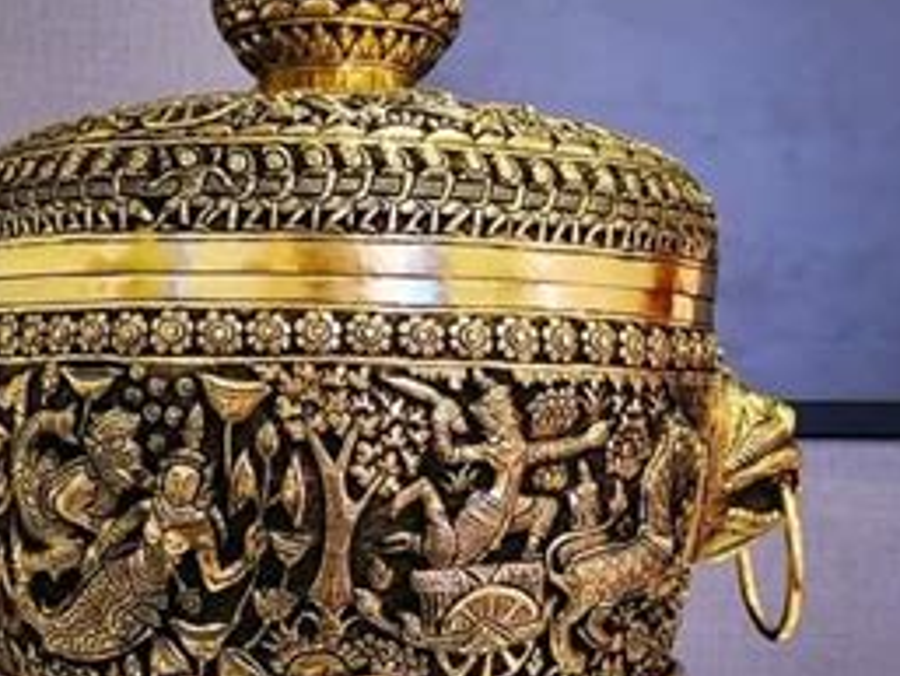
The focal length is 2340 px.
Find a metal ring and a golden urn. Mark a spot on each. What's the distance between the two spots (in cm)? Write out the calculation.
Metal ring: pixel (789, 576), depth ≈ 80.7 cm
Golden urn: pixel (327, 569), depth ≈ 68.2 cm
Difference across the image ≈ 15.7 cm
Depth difference = 80.7 - 68.2 = 12.5 cm
Straight-line distance = √(difference across the image² + depth difference²) = √(15.7² + 12.5²) = 20.1 cm
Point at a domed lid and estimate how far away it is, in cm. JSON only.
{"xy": [341, 110], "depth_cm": 69.5}
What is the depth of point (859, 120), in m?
1.108
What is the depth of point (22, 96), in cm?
111.4
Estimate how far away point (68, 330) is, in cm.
70.5
